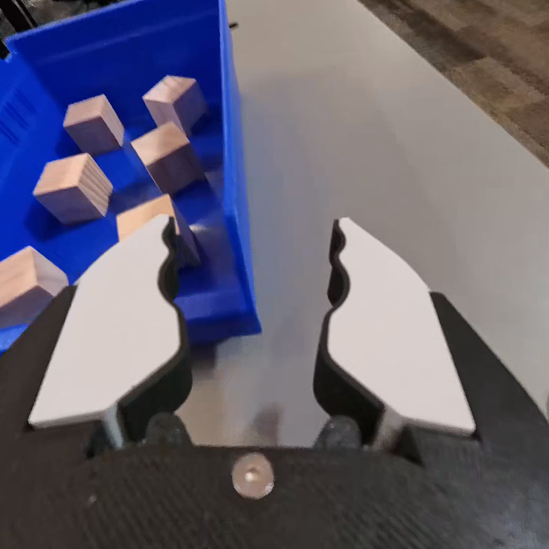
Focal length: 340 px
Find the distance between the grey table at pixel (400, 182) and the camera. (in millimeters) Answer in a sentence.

The distance between the lens and the grey table at pixel (400, 182) is 247 mm.

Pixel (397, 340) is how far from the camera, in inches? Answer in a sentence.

The estimated depth of pixel (397, 340) from the camera is 3.2 in.

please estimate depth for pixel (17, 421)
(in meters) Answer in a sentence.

Pixel (17, 421) appears at a camera distance of 0.061 m.

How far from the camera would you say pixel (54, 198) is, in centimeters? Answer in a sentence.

Measured from the camera, pixel (54, 198) is 25.7 cm away.

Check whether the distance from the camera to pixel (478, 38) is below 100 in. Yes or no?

yes

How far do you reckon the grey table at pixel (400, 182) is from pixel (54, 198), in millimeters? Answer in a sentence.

A straight line from the grey table at pixel (400, 182) to pixel (54, 198) would be 265 mm long.

